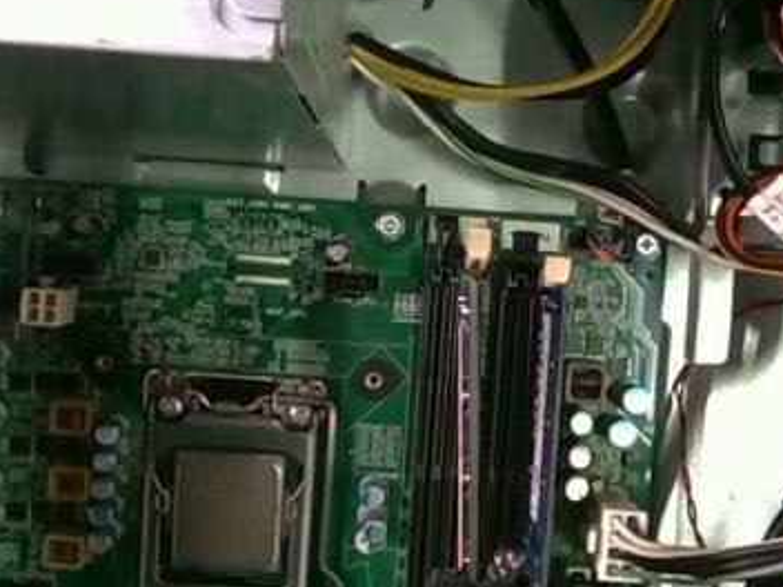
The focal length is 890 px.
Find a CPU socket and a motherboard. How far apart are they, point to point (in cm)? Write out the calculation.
CPU socket: at (236, 508), depth ≈ 24.0 cm
Motherboard: at (159, 445), depth ≈ 24.1 cm
Gap in the image plane ≈ 2.7 cm
Depth gap = 24.1 − 24.0 = 0.1 cm
Total distance = √(gap in the image plane² + depth gap²) = √(2.7² + 0.1²) = 2.7 cm
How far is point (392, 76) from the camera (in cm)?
23.1
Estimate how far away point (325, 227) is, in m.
0.25
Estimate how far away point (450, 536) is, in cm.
24.3
